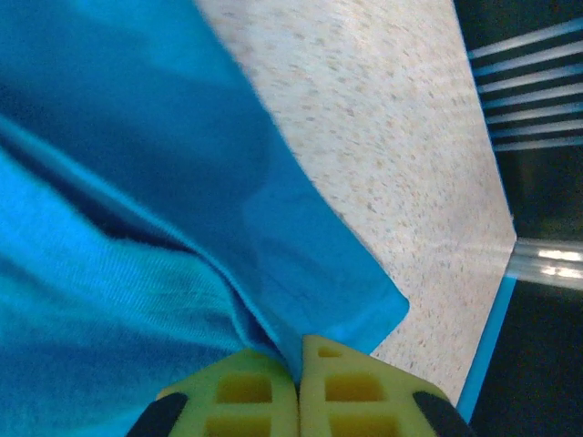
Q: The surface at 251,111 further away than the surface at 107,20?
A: Yes
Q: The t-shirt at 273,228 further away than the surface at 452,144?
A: No
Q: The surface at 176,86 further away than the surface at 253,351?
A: Yes
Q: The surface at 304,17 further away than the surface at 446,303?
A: No
